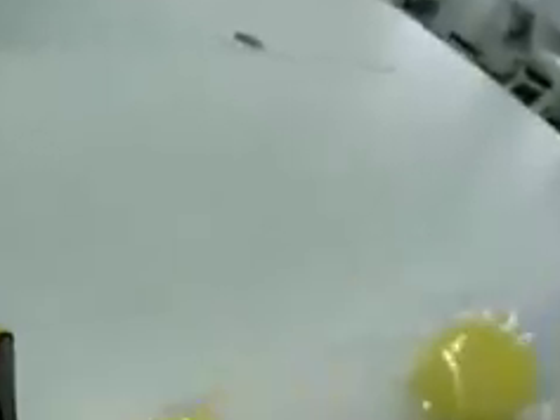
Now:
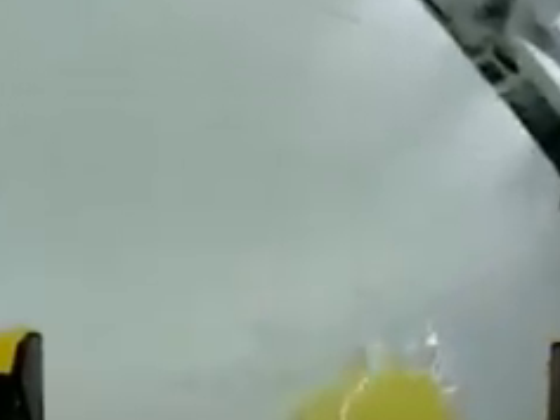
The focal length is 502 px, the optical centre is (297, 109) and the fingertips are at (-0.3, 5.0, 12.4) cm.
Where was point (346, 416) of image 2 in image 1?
[448, 354]
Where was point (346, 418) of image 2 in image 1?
[448, 356]
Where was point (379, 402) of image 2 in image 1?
[473, 346]
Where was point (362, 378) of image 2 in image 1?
[455, 329]
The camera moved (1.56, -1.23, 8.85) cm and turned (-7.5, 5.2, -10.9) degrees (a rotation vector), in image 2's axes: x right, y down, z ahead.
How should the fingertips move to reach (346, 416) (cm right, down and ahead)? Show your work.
Same point in image 1: (448, 354)
Lens distortion: large, but it has little effect on this depth
Corrected for the turn = (448, 354) rotated by (7.5, -5.2, 10.9) degrees = (354, 292)
Disparity in y = 292 - 416 = -124 px
Pixels from centre = 292 - 109 = 183 px
Depth = (focal length * move down - pixels from centre * move ahead) / disparity = (502 * (-1.23) - 183 * 8.85) / (-124) = (-617.46 - 1619.55) / (-124) = -2237.01 / (-124) = 18.0 cm
Right of the camera ~ 2.0 cm
Down from the camera ~ 12.8 cm
Offset = (right, down, depth) - fingertips = (2.0, 12.8, 18.0) - (-0.3, 5.0, 12.4) = (2.3, 7.8, 5.6) cm
Between the fingers? no
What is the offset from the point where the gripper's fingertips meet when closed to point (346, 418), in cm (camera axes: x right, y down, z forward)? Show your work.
Same point in image 1: (448, 356)
Lens distortion: large, but it has little effect on this depth
Corrected for the turn = (448, 356) rotated by (7.5, -5.2, 10.9) degrees = (353, 293)
Disparity in y = 293 - 418 = -125 px
Pixels from centre = 293 - 109 = 184 px
Depth = (focal length * move down - pixels from centre * move ahead) / disparity = (502 * (-1.23) - 184 * 8.85) / (-125) = (-617.46 - 1628.4) / (-125) = -2245.86 / (-125) = 18.0 cm
Right of the camera ~ 2.0 cm
Down from the camera ~ 12.9 cm
Offset = (right, down, depth) - fingertips = (2.0, 12.9, 18.0) - (-0.3, 5.0, 12.4) = (2.3, 7.9, 5.6) cm
Between the fingers? no
